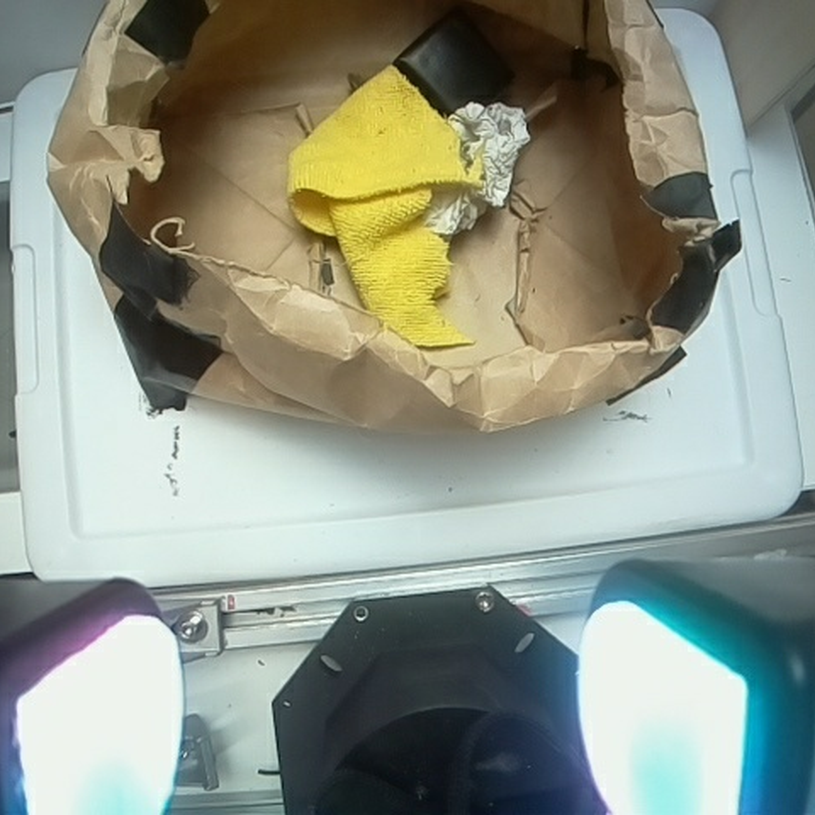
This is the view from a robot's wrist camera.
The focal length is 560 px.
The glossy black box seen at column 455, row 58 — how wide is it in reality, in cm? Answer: Around 4.9 cm, I'd say.
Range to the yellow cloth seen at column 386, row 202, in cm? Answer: Its depth is about 27.2 cm.
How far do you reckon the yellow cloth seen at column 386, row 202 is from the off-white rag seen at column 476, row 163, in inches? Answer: 2.0 in or so.
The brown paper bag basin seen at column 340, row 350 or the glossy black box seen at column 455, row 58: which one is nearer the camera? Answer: Going with the brown paper bag basin.
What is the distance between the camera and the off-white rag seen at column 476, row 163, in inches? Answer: 10.9 in.
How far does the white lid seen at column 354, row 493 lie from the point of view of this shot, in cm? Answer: About 30.7 cm from the camera.
